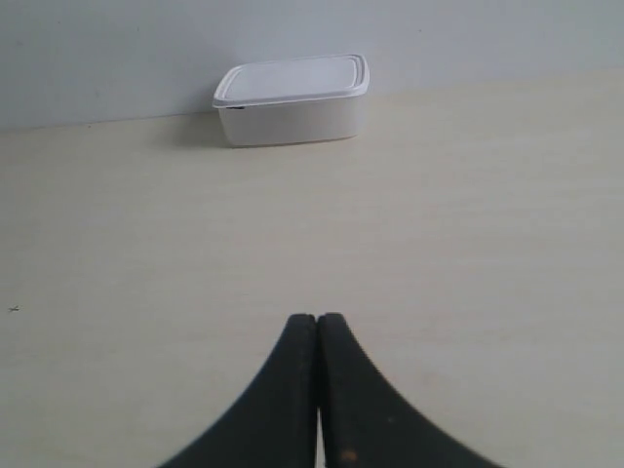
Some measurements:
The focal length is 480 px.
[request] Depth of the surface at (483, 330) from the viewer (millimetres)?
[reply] about 332 mm
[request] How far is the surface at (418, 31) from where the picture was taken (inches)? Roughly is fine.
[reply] about 25 in
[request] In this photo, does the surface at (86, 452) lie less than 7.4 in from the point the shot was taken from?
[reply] nope
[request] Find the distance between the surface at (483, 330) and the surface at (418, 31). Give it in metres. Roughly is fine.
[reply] about 0.43 m
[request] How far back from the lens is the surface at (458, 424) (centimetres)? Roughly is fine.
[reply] about 28 cm
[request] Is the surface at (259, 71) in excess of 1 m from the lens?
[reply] nope
